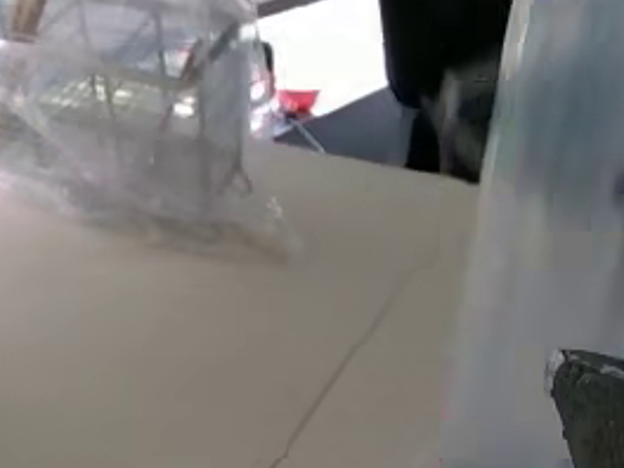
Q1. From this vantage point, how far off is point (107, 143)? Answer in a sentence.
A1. The camera is 59.8 cm from point (107, 143).

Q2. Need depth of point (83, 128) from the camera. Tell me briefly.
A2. Looks like 59.4 cm.

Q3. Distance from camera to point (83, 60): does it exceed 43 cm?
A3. yes

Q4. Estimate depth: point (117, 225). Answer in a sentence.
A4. I'd say 65.5 cm.

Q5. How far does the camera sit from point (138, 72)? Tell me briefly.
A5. Roughly 57.4 cm from the viewpoint.

